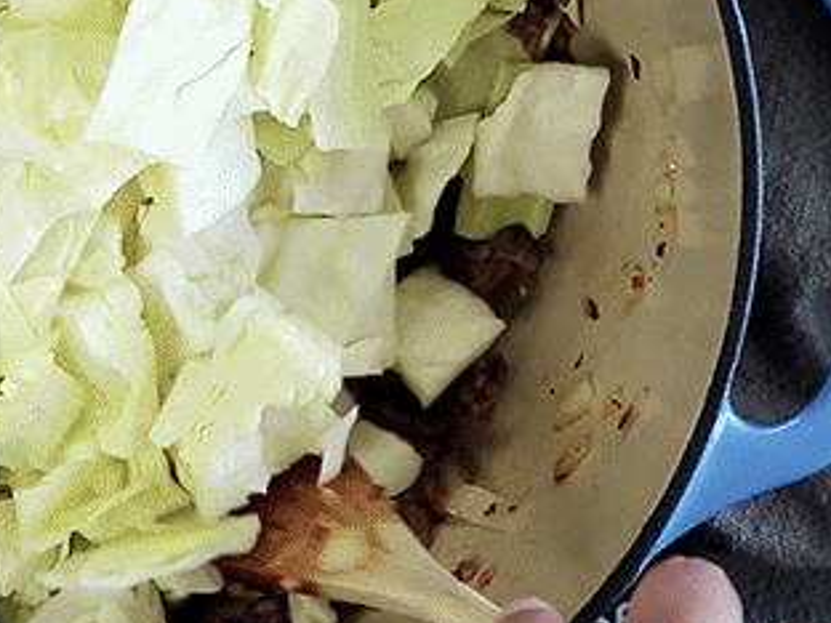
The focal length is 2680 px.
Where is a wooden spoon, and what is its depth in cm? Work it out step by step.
Position in the image: (355, 552)
Edge pixels: (251, 504), (496, 619)
Apparent size = sqrt((496 - 251)**2 + (619 - 504)**2) = 271 px
Physical size ~ 6.1 cm
Depth = focal length * physical size / apparent size = 2680 * 6.1 / 271 = 60.3 cm
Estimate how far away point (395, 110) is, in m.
0.625
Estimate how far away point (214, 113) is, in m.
0.593
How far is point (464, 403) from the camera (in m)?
0.627
